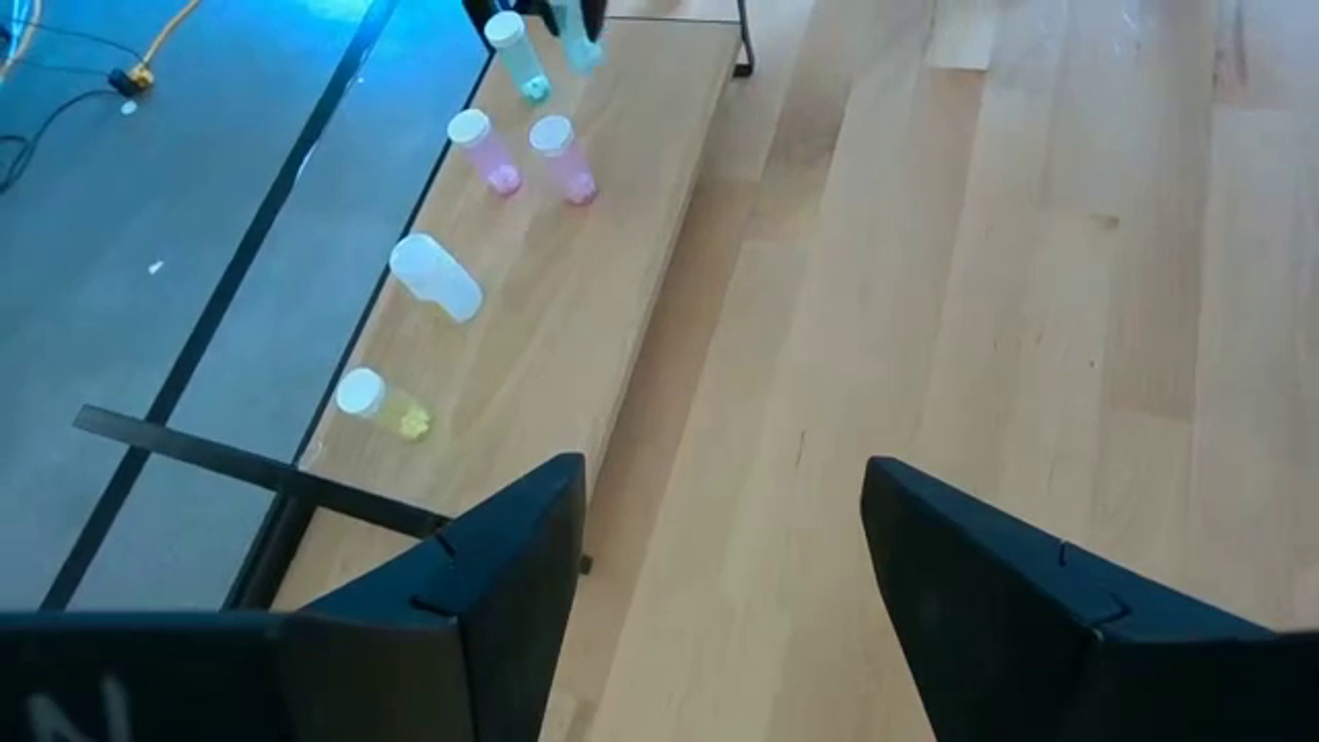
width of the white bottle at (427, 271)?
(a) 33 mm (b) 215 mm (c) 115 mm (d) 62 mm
(a) 33 mm
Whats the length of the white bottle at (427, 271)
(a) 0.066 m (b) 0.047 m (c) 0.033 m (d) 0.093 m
(a) 0.066 m
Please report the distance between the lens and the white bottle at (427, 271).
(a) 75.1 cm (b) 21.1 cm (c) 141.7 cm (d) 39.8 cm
(d) 39.8 cm
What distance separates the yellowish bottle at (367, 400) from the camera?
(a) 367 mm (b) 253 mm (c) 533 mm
(a) 367 mm
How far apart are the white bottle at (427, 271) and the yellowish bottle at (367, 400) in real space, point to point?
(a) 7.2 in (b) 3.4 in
(b) 3.4 in
